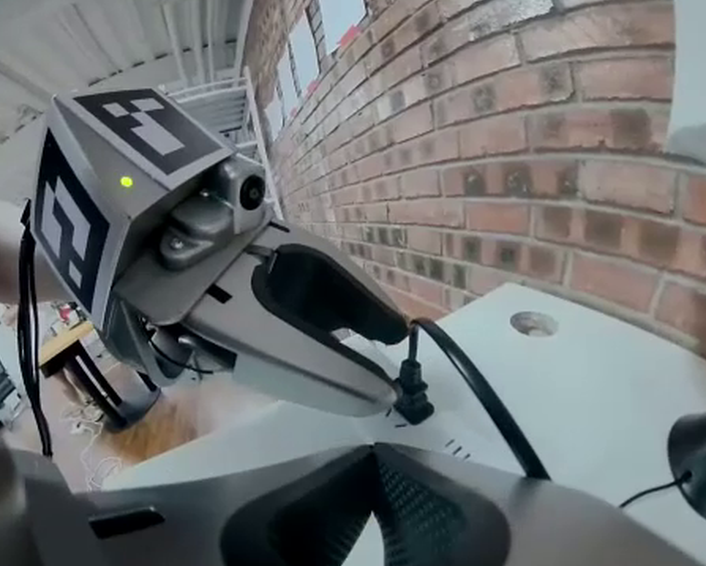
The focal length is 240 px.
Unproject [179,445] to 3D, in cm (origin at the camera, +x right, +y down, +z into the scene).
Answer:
(-98.4, 83.5, 97.8)

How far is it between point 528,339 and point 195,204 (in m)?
0.29

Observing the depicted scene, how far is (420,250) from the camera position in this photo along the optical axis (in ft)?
1.72

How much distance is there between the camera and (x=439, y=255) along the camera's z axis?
478 millimetres

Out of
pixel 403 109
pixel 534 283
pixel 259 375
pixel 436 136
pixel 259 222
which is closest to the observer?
pixel 259 375

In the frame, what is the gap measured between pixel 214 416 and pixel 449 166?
156.7cm

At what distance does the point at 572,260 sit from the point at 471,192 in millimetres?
192

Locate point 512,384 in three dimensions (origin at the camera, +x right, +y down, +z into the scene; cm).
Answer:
(13.4, 8.2, 16.1)

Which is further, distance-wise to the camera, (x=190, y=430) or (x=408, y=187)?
(x=190, y=430)

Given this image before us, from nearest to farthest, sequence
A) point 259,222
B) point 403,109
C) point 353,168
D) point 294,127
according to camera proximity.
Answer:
point 259,222 → point 403,109 → point 353,168 → point 294,127

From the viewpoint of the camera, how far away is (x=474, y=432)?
0.11 metres

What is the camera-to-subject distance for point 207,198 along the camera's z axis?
0.10 metres

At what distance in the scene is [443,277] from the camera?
486 mm

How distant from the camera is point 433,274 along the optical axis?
1.679ft

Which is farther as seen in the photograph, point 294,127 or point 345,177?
point 294,127

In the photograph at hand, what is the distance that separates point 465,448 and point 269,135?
5.843 ft

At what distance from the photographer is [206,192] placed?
0.10 meters

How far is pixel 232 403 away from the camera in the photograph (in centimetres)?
123.1

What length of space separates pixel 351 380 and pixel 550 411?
0.527 feet

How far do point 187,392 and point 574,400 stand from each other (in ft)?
6.42

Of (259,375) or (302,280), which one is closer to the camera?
(259,375)

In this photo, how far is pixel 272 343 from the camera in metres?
0.09

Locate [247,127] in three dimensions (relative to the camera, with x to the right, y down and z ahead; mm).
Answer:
(-1028, -1517, 2087)
